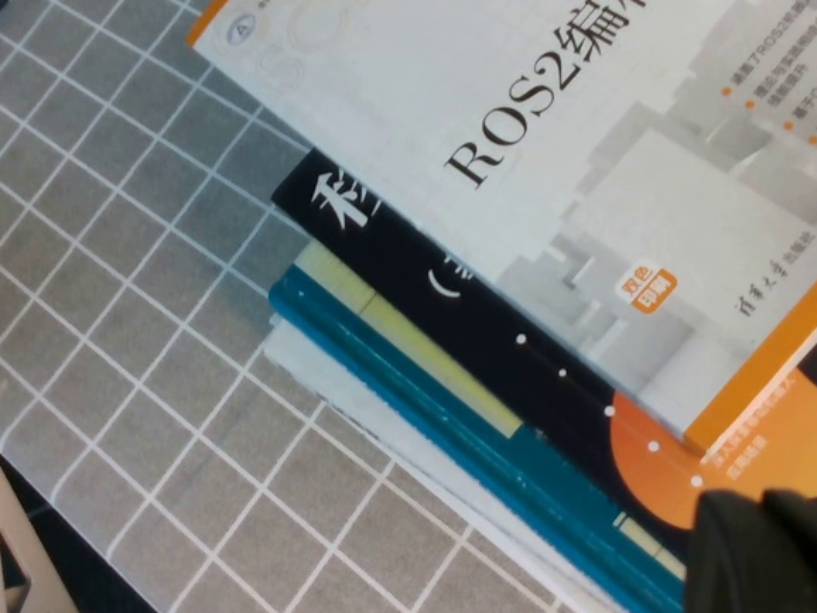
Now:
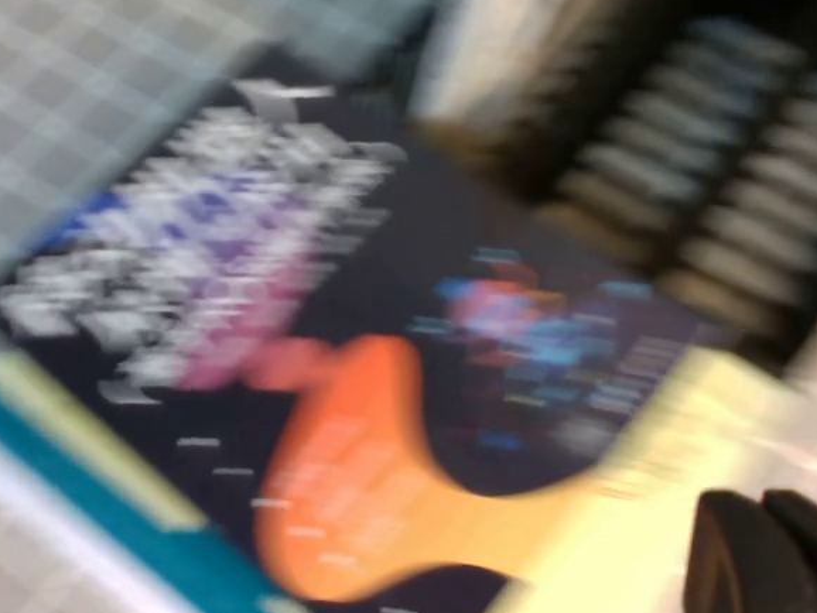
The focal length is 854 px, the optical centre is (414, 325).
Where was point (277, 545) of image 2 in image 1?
[616, 459]
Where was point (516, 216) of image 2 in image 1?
out of view
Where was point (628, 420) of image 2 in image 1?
out of view
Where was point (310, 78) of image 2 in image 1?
out of view
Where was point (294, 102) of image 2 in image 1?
out of view
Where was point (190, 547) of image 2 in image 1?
[516, 453]
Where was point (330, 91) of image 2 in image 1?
out of view
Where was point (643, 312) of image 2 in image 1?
out of view
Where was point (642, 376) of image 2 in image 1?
out of view
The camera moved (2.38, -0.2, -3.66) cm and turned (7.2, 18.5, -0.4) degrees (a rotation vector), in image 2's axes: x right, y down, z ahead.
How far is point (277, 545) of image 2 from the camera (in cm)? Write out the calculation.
In image 1: (616, 459)
Lens distortion: small
Corrected for the turn = (616, 459) rotated by (-7.2, -18.5, 0.4) degrees = (336, 569)
Parallax in x = 336 - 277 = 59 px
Pixels from centre = 336 - 414 = -78 px
Depth = (focal length * move right - pixels from centre * move ahead) / parallax = (854 * 2.38 - (-78) * (-3.66)) / 59 = (2032.52 - 285.48) / 59 = 1747.04 / 59 = 29.6 cm
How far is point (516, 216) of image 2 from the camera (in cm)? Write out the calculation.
In image 1: out of view, so can't triangulate
Estimated depth ≈ 35.6 cm
